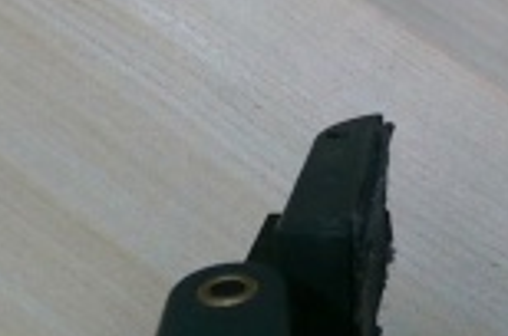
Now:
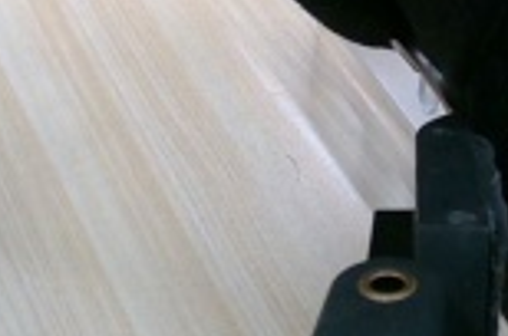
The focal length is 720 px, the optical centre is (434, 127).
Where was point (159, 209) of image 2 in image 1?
out of view
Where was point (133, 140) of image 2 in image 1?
out of view
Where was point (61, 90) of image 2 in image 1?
out of view
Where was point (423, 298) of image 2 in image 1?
on the gripper
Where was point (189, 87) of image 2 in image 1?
out of view
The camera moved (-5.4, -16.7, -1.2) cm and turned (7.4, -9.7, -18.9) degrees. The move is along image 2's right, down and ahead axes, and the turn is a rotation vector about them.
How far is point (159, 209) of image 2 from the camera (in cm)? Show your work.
In image 1: out of view, so can't triangulate
Estimated depth ≈ 24.8 cm
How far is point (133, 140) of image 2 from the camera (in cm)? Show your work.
In image 1: out of view, so can't triangulate
Estimated depth ≈ 26.1 cm
